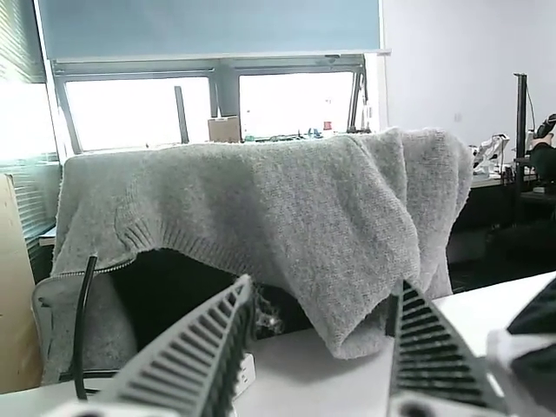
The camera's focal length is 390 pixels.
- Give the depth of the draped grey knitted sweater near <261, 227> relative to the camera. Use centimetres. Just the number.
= 42.3
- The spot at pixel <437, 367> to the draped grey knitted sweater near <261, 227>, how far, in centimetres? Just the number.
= 33.9
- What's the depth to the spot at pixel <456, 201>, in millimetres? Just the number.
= 469
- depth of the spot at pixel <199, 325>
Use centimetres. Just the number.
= 10.1
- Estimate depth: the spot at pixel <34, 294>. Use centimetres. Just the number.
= 39.0
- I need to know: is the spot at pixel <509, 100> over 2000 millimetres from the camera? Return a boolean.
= true
